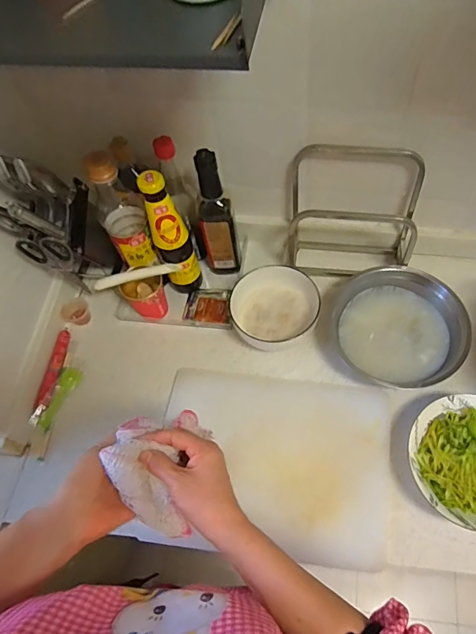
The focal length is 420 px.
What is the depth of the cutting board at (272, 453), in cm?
66.7
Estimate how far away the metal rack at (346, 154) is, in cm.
74.4
